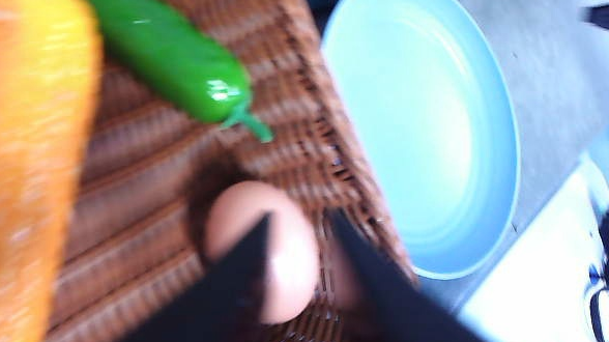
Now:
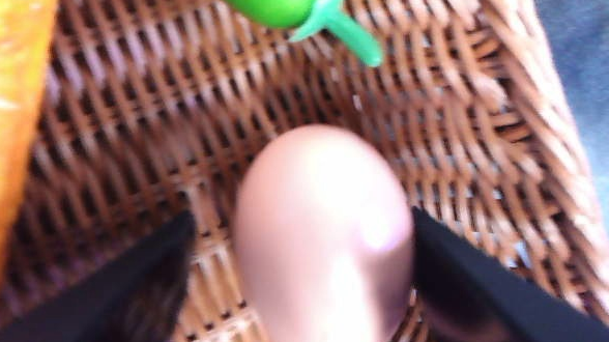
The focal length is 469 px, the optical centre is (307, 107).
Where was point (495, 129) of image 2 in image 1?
[333, 174]
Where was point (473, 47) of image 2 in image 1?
[318, 130]
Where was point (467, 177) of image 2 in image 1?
[321, 205]
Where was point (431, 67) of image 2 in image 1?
[297, 143]
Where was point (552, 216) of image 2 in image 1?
[367, 220]
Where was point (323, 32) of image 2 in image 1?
[236, 124]
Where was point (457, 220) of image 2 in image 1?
[319, 233]
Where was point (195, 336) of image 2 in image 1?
hidden
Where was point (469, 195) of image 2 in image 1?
[325, 216]
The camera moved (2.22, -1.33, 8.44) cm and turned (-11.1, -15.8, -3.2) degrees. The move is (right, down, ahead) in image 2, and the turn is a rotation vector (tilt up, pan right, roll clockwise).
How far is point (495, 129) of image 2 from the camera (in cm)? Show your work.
In image 1: (333, 174)
Lens distortion: small
Corrected for the turn = (333, 174) rotated by (11.1, 15.8, 3.2) degrees = (466, 88)
Disparity in y = 88 - 129 = -41 px
Pixels from centre = 88 - 107 = -19 px
Depth = (focal length × move down - pixels from centre × move ahead) / disparity = (469 × (-1.33) - (-19) × 8.44) / (-41) = (-623.77 - (-160.36)) / (-41) = -463.41 / (-41) = 11.3 cm
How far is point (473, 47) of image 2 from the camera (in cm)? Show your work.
In image 1: (318, 130)
Lens distortion: small
Corrected for the turn = (318, 130) rotated by (11.1, 15.8, 3.2) degrees = (454, 41)
Disparity in x = 454 - 473 = -19 px
Pixels from centre = 454 - 307 = 147 px
Depth = (focal length × move right - pixels from centre × move ahead) / disparity = (469 × 2.22 - 147 × 8.44) / (-19) = (1041.18 - 1240.68) / (-19) = -199.5 / (-19) = 10.5 cm
